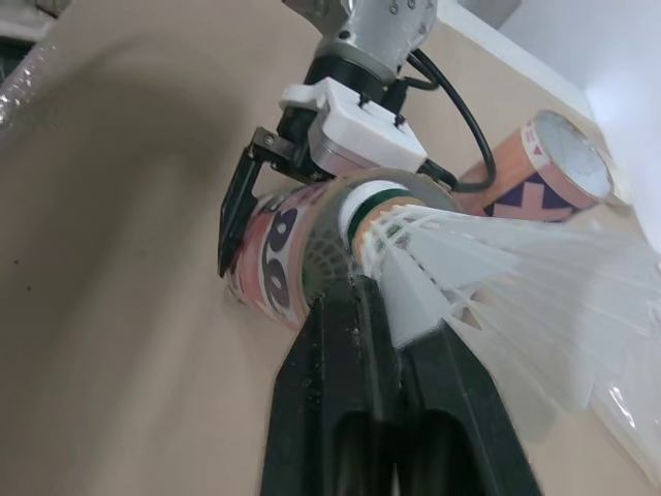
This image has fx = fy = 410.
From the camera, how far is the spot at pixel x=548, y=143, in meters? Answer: 0.240m
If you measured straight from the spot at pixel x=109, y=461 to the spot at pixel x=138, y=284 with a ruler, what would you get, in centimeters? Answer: 8.8cm
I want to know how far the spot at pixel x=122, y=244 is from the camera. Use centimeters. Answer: 22.9cm
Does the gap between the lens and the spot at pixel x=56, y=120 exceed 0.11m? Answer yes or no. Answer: yes
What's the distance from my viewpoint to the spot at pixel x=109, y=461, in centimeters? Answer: 18.0cm
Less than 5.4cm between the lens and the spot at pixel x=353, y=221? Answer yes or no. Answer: no
